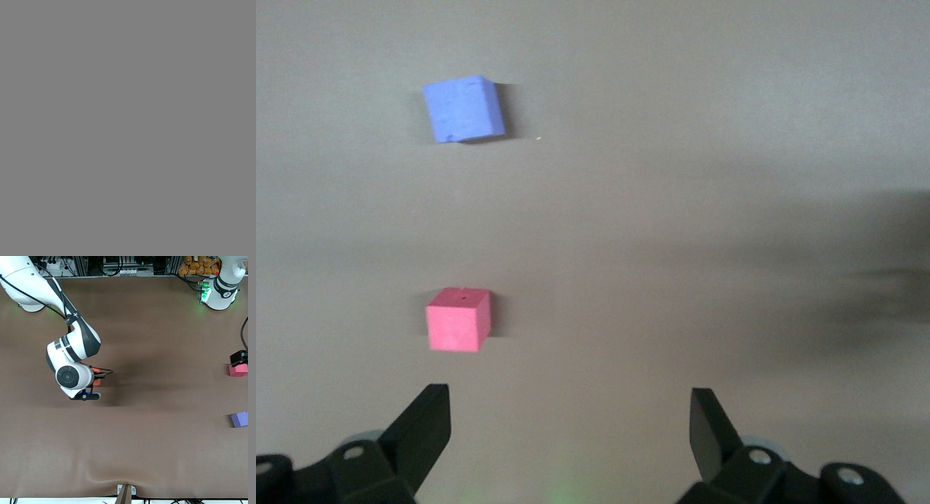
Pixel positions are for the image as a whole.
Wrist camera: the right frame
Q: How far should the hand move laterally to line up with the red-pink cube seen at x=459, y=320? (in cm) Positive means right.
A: -15.5
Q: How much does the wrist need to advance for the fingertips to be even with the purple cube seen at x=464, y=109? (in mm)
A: 272
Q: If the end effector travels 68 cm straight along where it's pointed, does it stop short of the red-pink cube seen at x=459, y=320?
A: no
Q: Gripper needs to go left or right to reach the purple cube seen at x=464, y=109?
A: left
